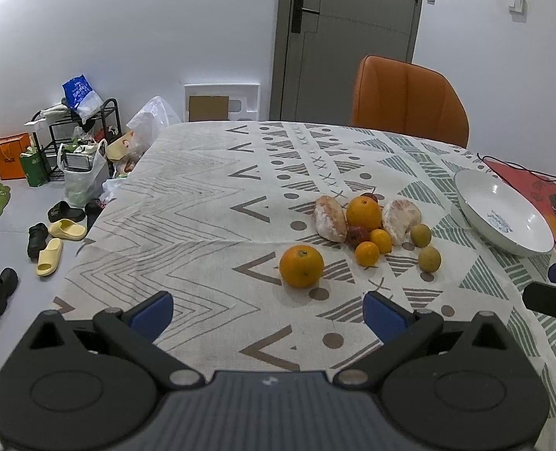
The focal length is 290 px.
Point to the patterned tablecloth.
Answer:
(195, 207)

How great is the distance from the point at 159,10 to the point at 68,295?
1.708 m

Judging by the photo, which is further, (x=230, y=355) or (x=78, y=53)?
(x=78, y=53)

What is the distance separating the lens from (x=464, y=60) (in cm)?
103.8

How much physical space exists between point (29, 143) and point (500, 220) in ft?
7.967

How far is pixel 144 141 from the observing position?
4.905ft

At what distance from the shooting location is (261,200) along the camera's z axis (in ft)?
1.104

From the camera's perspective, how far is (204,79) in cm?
152.8

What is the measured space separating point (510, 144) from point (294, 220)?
1134mm

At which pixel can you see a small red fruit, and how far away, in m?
[357,235], 0.291 m

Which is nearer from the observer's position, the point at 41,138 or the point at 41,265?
the point at 41,265

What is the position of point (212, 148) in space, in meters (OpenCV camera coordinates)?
(-0.106, -0.125, 0.448)

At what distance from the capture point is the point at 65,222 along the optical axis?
1.256 meters

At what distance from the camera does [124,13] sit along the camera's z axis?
1159 millimetres

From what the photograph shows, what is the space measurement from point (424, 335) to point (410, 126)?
0.944 m

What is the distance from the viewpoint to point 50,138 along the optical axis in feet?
4.919

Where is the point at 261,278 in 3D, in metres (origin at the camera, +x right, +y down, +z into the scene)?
(-0.015, 0.048, 0.257)

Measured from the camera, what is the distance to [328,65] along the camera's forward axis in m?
1.528

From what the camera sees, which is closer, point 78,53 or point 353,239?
point 353,239
